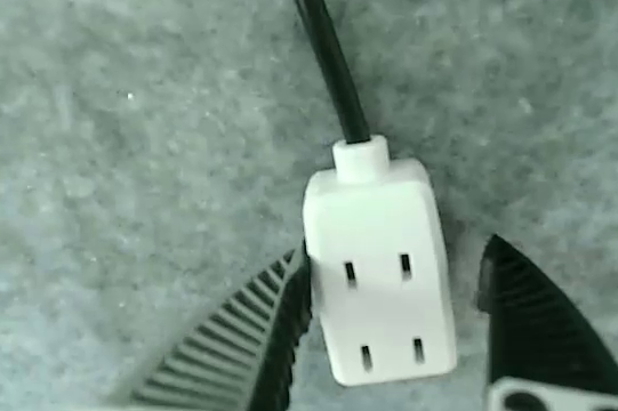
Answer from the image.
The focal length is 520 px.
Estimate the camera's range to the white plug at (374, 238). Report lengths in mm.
111 millimeters
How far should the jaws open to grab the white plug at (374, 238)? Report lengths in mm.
29 millimeters
